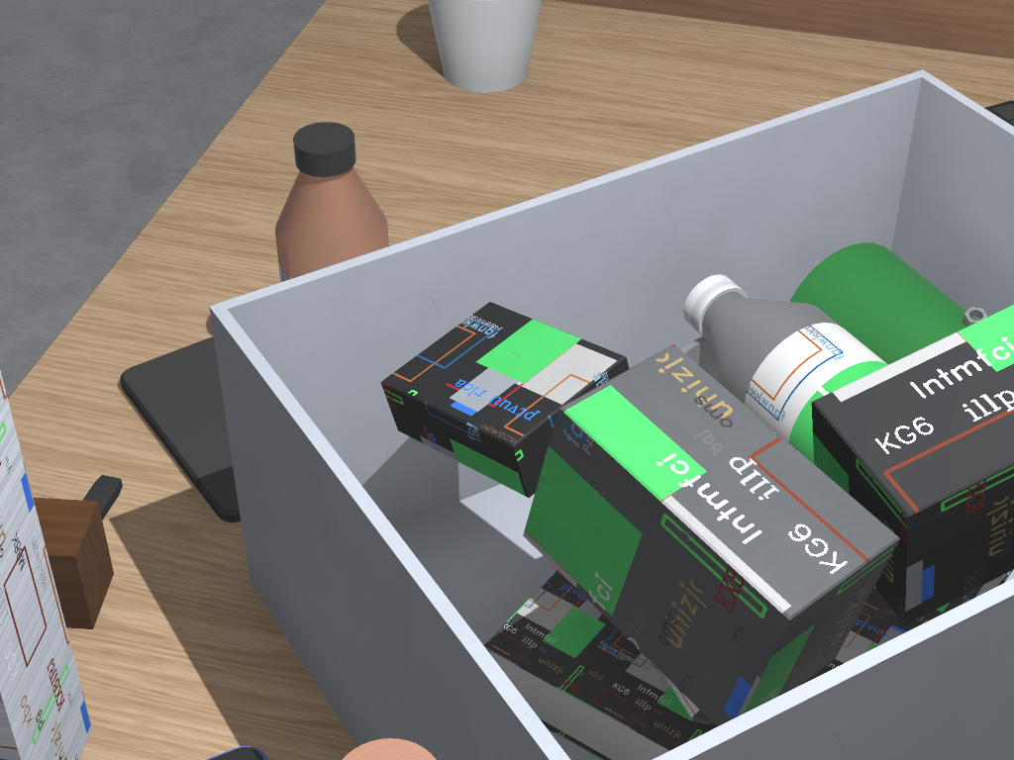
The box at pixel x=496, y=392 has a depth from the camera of 69.0 cm.
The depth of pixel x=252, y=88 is 242.0 cm.
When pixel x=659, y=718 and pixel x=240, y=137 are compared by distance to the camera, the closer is pixel x=659, y=718.
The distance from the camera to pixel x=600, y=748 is 73.2 cm.
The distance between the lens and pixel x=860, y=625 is 74.9 cm.
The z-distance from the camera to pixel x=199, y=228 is 105.7 cm.
